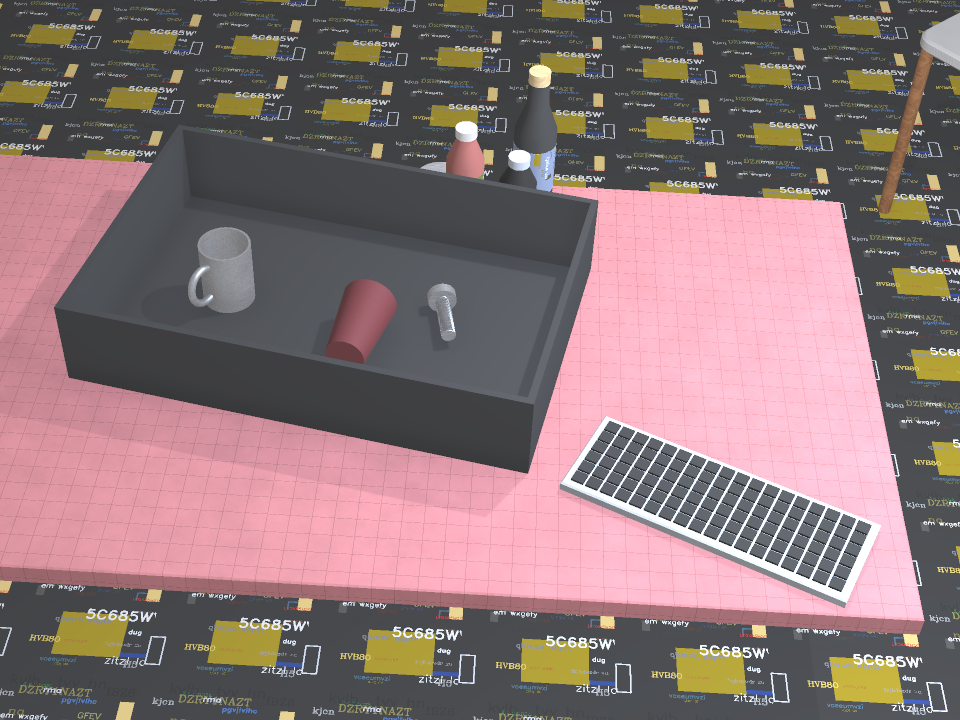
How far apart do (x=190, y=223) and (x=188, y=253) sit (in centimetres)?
6.6

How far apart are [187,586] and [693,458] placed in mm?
620

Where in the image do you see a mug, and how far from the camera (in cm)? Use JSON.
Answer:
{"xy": [224, 271], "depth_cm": 199.1}

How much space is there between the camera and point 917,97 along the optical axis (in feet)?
10.810

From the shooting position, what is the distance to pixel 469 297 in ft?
6.829

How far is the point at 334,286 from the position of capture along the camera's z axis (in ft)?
6.850

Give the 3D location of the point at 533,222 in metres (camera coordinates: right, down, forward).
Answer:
(0.073, -0.188, 2.097)

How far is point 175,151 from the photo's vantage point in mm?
2129

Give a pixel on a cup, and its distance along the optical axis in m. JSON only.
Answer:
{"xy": [360, 320], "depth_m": 1.944}

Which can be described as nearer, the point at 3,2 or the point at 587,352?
the point at 587,352

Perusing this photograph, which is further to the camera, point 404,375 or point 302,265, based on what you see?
point 302,265

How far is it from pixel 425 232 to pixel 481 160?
0.134 metres

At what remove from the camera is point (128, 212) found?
79.08 inches

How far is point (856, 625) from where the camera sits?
1732mm

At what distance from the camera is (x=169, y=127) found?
3.658 metres

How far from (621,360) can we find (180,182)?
2.232 feet

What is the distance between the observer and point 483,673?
256.9 centimetres

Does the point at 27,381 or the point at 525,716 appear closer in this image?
the point at 27,381

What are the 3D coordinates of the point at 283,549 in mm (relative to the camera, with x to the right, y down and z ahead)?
(-226, 218, 1759)
